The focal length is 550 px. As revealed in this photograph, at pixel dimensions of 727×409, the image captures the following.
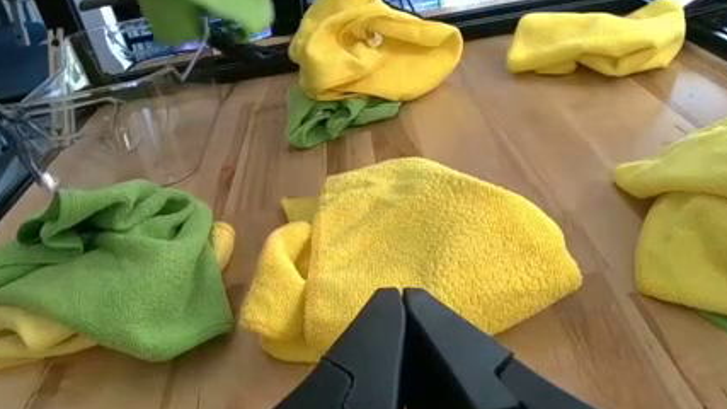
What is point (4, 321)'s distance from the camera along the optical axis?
0.337 metres

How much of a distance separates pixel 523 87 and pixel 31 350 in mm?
496

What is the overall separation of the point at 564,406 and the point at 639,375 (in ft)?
0.815

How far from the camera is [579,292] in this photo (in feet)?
1.067

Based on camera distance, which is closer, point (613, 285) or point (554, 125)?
point (613, 285)

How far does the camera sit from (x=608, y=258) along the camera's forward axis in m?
0.347

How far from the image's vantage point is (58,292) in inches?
12.72

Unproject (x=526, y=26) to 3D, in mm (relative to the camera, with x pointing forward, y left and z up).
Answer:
(629, -184, 201)

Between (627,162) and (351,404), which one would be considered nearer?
(351,404)

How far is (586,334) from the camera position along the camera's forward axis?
29.9 centimetres

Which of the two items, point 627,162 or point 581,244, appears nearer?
point 581,244

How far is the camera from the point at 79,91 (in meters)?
0.688

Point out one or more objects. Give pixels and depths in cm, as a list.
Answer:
- yellow towel (429, 244): 29.9 cm

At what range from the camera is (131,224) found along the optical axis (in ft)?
1.195

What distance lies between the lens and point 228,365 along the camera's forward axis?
1.048ft

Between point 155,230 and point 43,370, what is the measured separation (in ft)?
0.363

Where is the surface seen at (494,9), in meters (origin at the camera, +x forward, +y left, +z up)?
(0.772, -0.181, 0.270)

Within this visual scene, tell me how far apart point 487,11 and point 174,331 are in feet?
2.083
